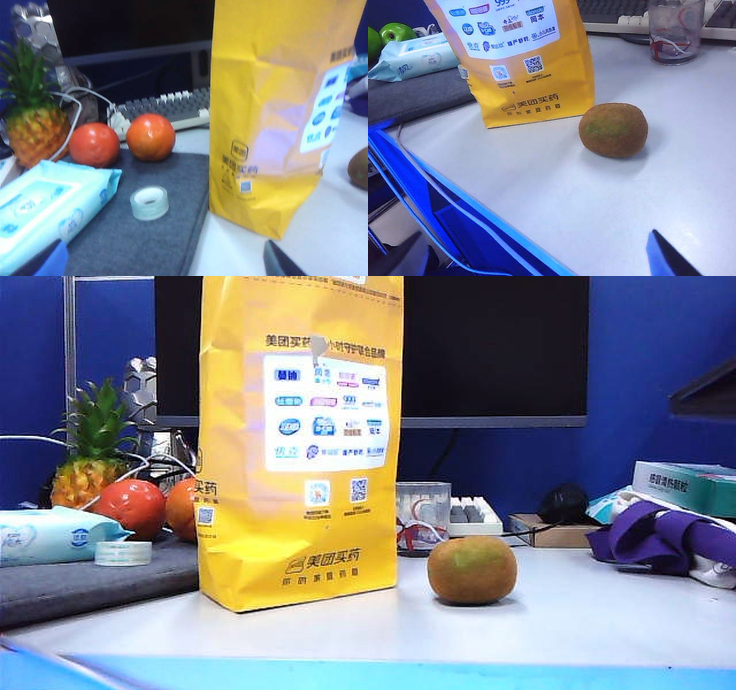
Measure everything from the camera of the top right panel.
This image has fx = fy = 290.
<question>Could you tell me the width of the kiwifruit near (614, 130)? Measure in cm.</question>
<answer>7.1 cm</answer>
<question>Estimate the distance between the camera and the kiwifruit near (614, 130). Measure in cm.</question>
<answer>28.1 cm</answer>
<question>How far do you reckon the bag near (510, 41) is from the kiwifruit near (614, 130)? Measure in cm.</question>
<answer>14.3 cm</answer>
